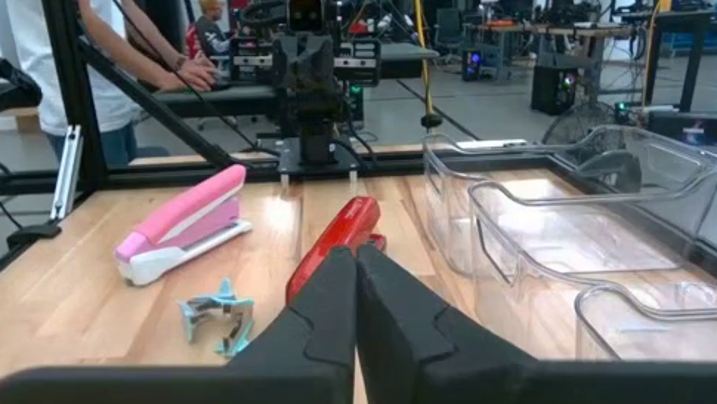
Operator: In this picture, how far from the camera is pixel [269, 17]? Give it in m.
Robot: 0.618
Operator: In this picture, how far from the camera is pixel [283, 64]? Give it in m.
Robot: 0.548
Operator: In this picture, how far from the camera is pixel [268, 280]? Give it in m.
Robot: 0.479
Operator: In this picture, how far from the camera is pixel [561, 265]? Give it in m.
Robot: 0.504
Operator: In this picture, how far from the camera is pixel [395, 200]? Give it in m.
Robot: 0.674
